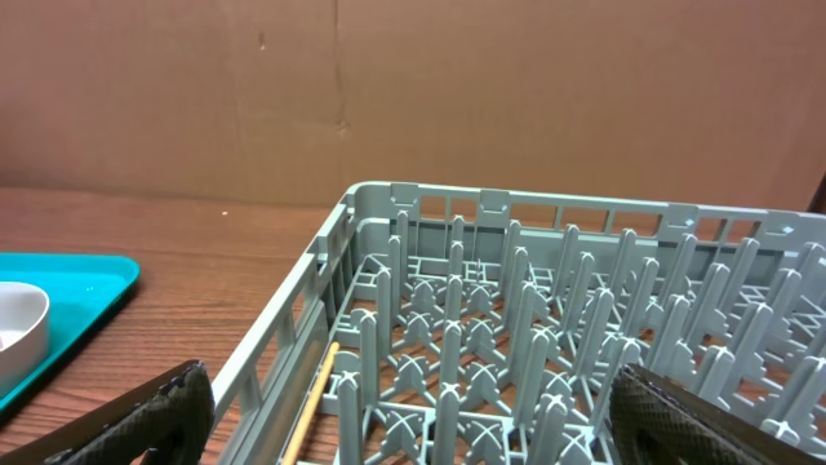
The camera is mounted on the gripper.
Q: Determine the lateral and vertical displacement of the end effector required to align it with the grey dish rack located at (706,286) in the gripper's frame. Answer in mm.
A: 257 millimetres to the right, 122 millimetres down
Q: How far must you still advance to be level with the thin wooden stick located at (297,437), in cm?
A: Approx. 10.9 centimetres
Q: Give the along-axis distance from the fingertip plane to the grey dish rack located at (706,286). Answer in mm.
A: Approx. 238 millimetres
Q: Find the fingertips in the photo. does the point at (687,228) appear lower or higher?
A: Higher
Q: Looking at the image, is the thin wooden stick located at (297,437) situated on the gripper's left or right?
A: Left
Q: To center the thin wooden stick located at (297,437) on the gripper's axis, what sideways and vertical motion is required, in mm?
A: 70 millimetres to the left, 151 millimetres down
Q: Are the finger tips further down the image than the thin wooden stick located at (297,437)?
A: No
